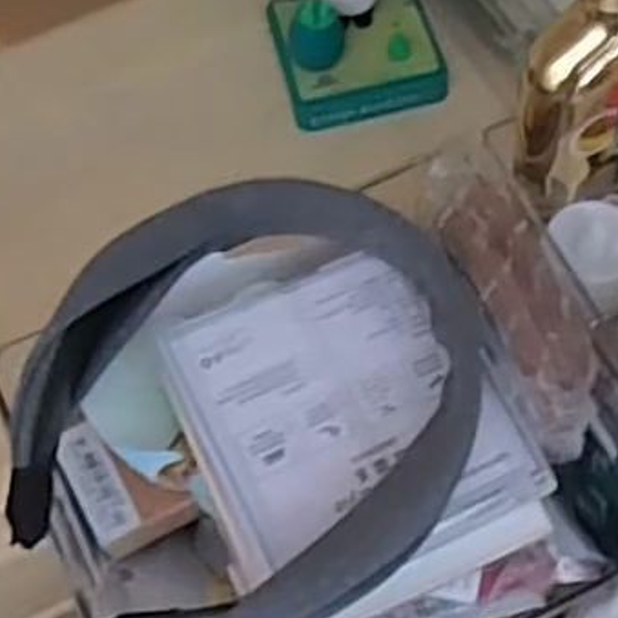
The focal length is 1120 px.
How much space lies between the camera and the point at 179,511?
0.388 m

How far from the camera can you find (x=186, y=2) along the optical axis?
59.9 cm

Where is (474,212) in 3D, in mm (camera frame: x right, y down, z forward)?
(56, -32, 375)

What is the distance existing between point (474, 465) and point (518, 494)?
0.019 m

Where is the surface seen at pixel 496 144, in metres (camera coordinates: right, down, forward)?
(0.069, -0.060, 0.410)

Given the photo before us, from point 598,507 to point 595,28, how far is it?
6.92 inches

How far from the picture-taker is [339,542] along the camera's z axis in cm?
32.6

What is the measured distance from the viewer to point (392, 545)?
0.328m

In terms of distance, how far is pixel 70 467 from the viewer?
393 millimetres

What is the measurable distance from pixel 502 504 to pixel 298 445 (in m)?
0.072

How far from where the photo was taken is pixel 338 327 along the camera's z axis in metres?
0.377

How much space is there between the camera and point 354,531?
1.072 ft

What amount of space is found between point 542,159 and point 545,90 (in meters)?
0.036

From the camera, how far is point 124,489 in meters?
0.386

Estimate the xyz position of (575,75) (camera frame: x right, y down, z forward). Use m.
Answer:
(0.088, -0.077, 0.366)

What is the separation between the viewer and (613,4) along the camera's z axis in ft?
1.138

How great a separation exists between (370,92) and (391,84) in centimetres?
1.1
